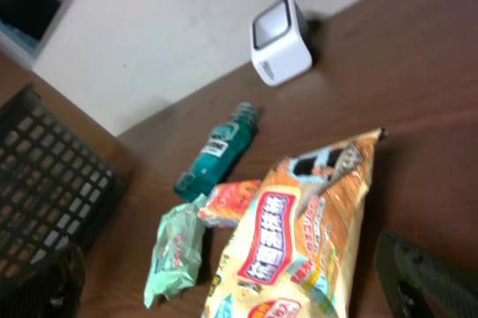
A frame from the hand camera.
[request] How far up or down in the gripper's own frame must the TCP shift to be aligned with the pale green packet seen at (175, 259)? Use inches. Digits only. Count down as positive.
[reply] 6.3
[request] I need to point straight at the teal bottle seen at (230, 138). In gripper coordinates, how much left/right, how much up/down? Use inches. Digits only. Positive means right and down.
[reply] 0.3, 2.8
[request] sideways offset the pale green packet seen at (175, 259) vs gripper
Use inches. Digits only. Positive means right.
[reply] -2.1
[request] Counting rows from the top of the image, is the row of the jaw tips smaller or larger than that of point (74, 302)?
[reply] Smaller
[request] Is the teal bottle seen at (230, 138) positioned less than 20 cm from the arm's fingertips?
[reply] No
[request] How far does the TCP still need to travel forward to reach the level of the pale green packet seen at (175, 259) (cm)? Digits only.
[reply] 16.8
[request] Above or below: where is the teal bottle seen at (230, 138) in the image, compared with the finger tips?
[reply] Above
